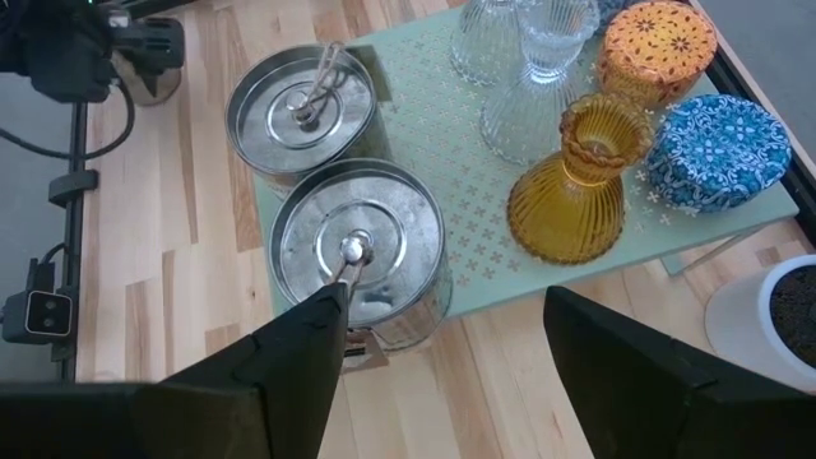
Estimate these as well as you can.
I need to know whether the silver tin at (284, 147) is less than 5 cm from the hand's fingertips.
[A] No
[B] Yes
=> A
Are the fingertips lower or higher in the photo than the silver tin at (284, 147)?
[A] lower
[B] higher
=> A
